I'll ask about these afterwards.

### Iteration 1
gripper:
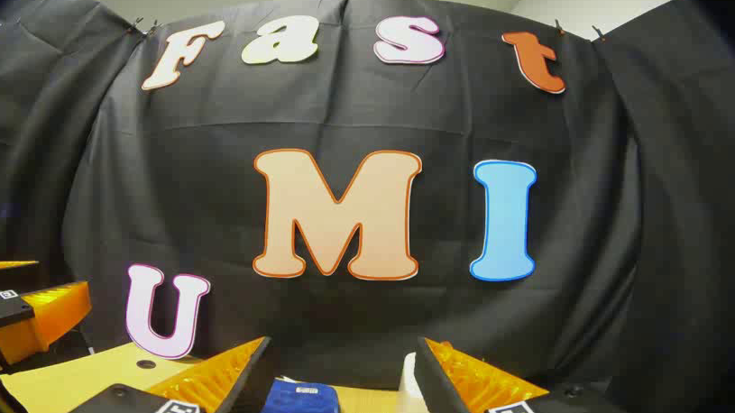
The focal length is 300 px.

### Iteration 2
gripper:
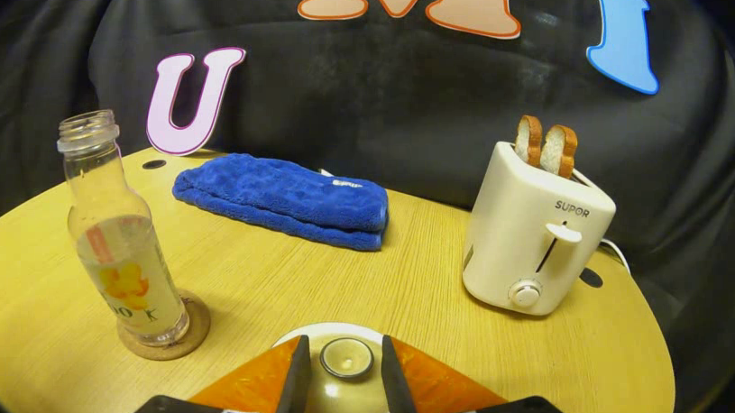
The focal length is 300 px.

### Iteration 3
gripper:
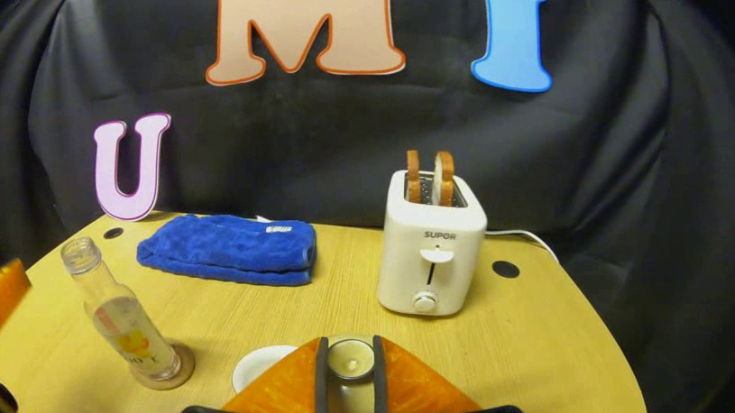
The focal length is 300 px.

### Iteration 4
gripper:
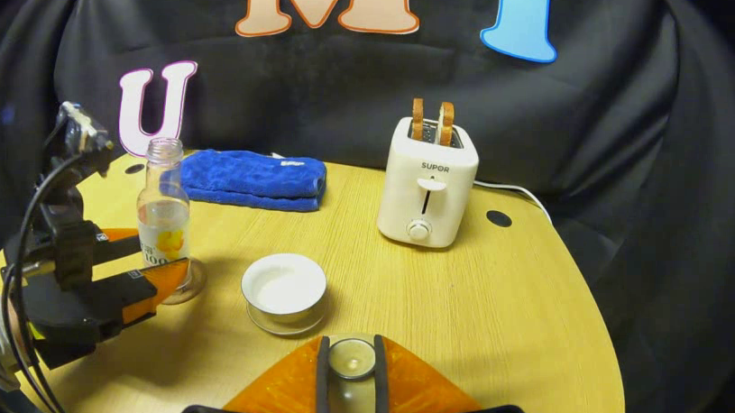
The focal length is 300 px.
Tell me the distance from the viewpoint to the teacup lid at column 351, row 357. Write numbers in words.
twelve centimetres
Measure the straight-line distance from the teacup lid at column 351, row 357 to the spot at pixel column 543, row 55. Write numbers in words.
sixty-six centimetres
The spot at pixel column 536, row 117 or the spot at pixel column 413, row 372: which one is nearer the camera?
the spot at pixel column 413, row 372
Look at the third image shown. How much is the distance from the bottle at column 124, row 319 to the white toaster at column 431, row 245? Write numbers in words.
thirty-four centimetres
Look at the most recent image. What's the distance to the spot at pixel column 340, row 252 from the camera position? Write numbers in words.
forty-two centimetres
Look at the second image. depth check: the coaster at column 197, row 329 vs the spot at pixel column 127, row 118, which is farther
the spot at pixel column 127, row 118
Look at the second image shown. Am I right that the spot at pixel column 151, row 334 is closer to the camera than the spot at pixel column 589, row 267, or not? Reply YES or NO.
YES
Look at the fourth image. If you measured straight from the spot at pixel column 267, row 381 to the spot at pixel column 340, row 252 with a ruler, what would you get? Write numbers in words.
thirty-three centimetres
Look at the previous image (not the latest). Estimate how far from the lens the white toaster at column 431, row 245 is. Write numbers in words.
thirty-three centimetres
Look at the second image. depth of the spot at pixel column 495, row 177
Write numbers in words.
thirty-three centimetres
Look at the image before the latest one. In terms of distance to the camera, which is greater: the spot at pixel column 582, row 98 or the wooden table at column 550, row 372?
the spot at pixel column 582, row 98
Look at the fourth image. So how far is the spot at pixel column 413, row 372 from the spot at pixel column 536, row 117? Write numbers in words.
sixty centimetres
